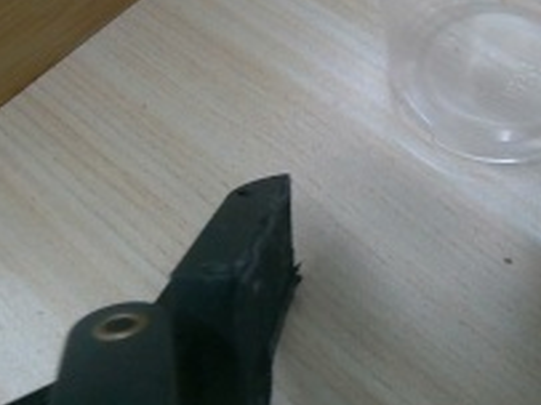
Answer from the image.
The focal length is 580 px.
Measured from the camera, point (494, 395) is 96 mm away.
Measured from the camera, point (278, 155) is 125 mm away.
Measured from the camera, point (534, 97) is 100 mm away.
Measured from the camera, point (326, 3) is 141 mm away.
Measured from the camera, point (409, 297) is 106 mm away.
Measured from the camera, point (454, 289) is 105 mm away.
